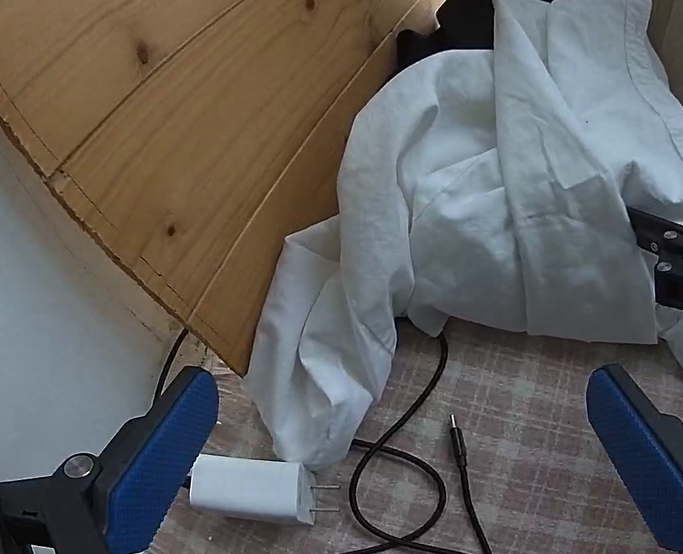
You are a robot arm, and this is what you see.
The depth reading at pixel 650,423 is 7.0 cm.
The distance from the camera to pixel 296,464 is 20.3 cm.
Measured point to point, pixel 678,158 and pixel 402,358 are 21.7 cm apart.
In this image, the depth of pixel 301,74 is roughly 23.4 cm.
